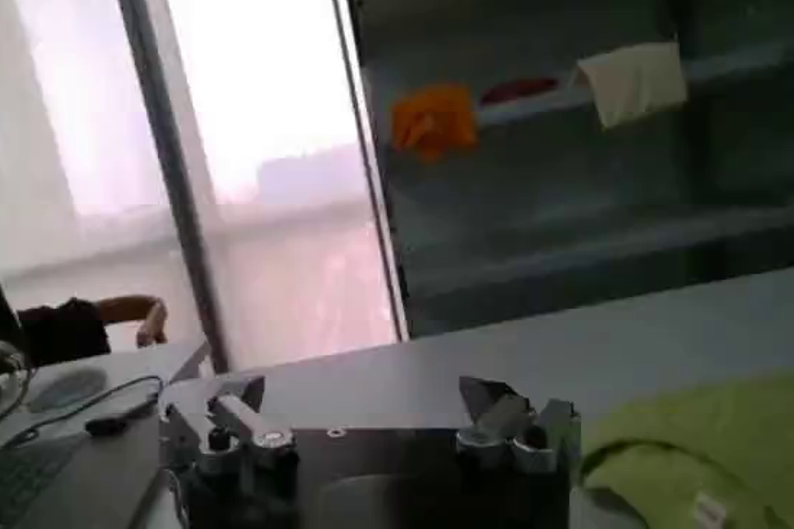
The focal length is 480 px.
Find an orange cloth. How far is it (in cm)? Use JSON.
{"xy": [433, 115], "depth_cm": 105.3}
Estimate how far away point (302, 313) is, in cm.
178.8
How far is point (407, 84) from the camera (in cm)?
142.9
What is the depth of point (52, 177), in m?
1.764
